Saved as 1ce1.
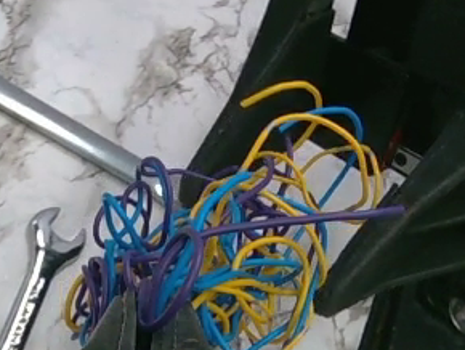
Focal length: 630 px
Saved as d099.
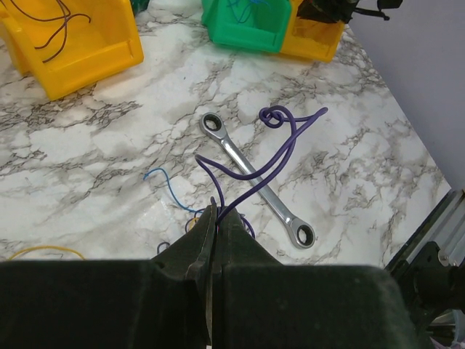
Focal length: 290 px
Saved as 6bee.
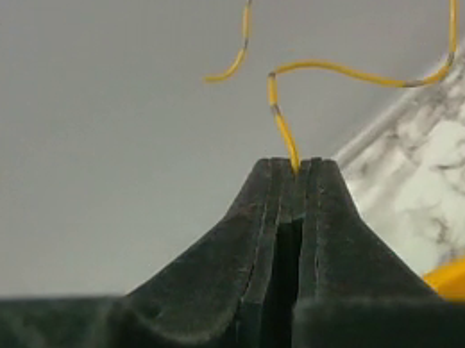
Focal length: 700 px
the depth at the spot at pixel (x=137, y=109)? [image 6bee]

0.457 m

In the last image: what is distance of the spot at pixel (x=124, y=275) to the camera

0.568 m

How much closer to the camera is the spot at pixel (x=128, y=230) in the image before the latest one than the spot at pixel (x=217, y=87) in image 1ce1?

0.146 m

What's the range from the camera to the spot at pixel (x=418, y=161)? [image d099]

0.604 m

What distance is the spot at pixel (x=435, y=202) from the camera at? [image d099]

0.583 m

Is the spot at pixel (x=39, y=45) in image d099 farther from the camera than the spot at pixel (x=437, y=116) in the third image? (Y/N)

N

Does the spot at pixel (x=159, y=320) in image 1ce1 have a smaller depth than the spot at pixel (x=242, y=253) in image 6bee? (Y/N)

N

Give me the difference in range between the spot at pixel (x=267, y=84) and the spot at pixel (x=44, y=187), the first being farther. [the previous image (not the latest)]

0.190 m

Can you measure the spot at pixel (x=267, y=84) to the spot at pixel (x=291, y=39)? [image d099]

0.084 m

